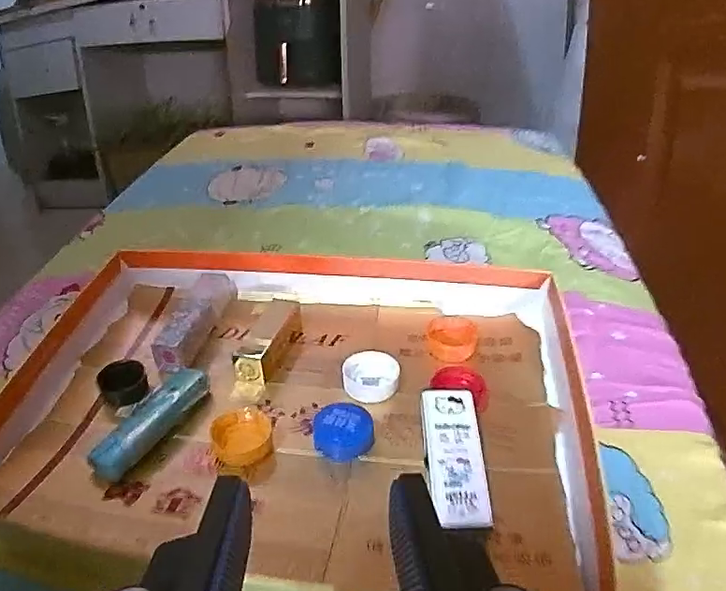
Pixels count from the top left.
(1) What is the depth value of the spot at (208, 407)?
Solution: Roughly 0.299 m from the viewpoint.
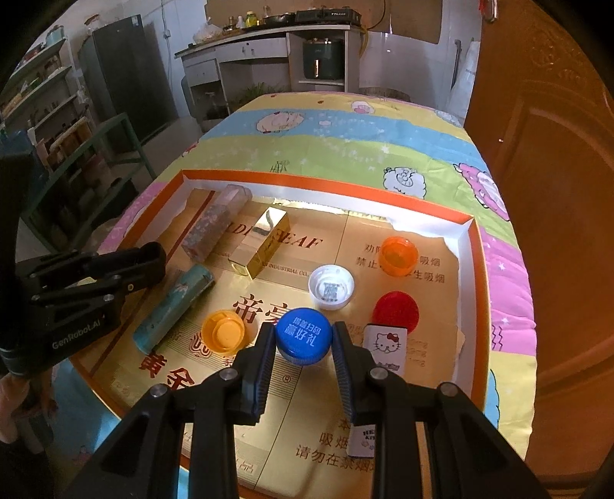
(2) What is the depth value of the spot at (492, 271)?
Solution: Roughly 0.166 m from the viewpoint.
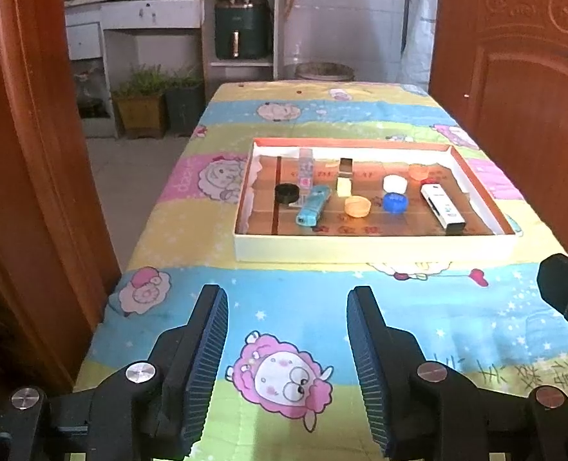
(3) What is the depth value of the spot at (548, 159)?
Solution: Roughly 0.662 m from the viewpoint.
